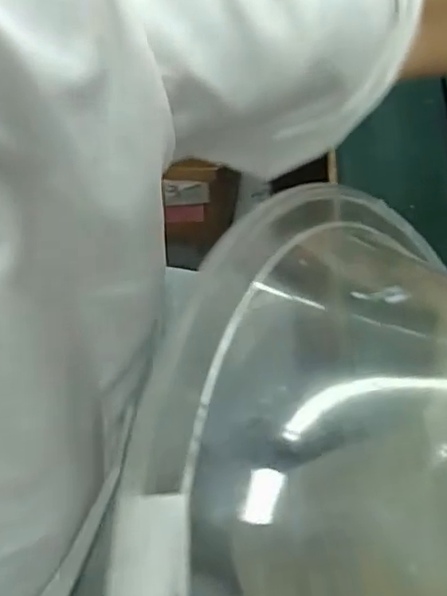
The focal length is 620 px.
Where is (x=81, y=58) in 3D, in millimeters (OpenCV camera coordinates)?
(-39, -67, 164)

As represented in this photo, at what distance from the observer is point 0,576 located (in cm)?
35.1

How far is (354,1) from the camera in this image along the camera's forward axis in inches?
7.54

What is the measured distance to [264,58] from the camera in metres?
0.192

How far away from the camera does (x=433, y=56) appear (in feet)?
0.801

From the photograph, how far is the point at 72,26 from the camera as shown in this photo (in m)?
0.159

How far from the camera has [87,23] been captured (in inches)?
6.30

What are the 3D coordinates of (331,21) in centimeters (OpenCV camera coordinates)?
(3.6, -9.5, 19.3)

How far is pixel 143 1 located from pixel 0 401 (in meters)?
0.160

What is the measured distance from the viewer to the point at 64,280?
251 millimetres

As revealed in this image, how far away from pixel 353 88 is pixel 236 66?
64mm

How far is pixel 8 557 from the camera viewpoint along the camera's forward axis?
0.349m

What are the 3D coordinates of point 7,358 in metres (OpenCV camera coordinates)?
(-0.077, 0.017, 0.245)

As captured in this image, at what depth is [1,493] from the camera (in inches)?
12.42
